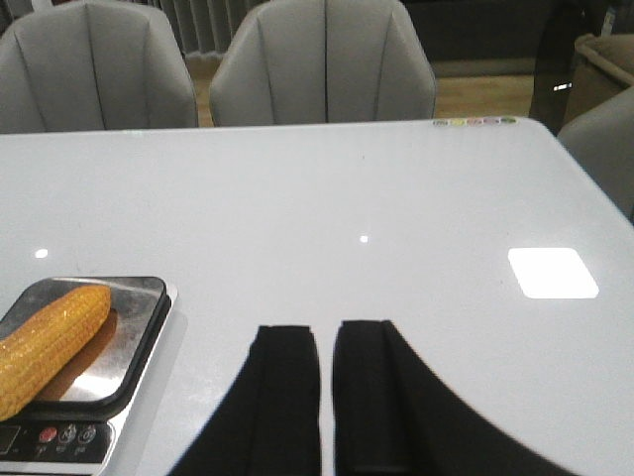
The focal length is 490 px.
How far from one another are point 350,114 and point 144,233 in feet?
2.11

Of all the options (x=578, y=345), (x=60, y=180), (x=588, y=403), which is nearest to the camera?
(x=588, y=403)

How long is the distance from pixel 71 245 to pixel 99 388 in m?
0.28

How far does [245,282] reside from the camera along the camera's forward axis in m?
0.52

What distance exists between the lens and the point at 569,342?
0.43 meters

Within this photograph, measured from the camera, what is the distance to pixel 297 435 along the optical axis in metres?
0.08

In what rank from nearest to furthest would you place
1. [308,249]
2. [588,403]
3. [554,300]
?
[588,403], [554,300], [308,249]

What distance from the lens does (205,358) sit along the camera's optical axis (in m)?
0.43

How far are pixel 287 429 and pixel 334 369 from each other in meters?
0.03

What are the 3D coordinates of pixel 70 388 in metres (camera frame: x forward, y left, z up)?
(0.371, 0.183, -0.122)

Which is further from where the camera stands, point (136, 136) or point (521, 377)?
point (136, 136)

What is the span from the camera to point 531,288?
48.6 cm

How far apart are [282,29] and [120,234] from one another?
66.4 cm

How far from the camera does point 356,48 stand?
1059mm

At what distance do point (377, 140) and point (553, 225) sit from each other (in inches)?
12.11

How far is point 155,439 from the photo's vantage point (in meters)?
0.37

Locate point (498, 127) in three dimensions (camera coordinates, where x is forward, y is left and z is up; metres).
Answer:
(0.794, -0.299, 0.160)

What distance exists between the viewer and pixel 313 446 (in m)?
0.08

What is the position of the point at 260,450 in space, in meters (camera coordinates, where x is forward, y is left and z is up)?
(0.073, 0.008, -0.033)

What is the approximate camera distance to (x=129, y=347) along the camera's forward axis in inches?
15.72

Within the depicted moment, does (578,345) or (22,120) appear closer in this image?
(578,345)

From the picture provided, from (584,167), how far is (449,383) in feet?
1.61

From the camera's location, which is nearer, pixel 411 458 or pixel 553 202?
pixel 411 458
